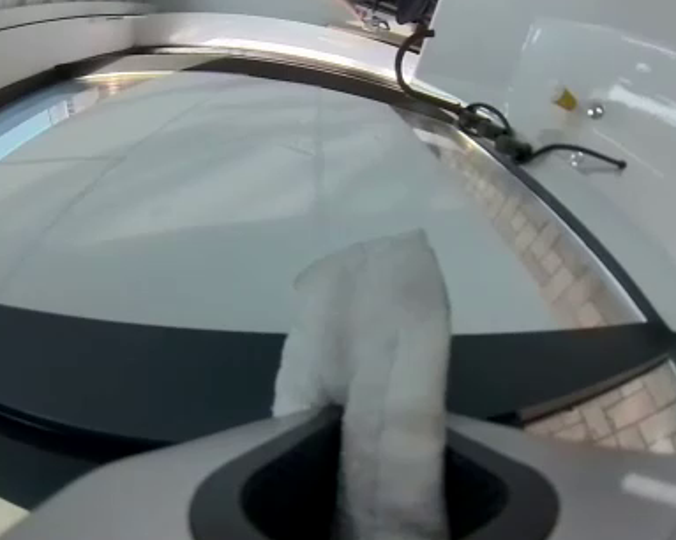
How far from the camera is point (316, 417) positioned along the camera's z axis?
9.2 cm

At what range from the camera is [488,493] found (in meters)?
0.053

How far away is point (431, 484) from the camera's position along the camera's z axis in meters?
0.072

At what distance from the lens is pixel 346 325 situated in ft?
0.351

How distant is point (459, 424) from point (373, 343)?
0.043m

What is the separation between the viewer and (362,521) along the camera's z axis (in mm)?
79

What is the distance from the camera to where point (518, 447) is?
0.059m

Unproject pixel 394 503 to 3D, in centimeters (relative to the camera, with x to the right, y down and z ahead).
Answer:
(1.9, 8.3, 7.5)

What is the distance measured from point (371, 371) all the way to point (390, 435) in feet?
0.080

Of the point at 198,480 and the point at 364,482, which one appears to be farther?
the point at 364,482

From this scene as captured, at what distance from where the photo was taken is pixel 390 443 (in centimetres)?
8.2

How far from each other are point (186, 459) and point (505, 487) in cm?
8.4

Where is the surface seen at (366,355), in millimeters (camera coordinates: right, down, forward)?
(11, 33, 99)

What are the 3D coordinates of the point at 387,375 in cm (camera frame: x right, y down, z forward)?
(1.8, 3.9, 9.3)

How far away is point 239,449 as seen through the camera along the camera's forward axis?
0.220 feet

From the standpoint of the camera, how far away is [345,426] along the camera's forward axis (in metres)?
0.093

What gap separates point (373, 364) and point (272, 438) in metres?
0.044

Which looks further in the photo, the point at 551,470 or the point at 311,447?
the point at 311,447

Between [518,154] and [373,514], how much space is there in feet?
2.237

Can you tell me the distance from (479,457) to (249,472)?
0.063 meters
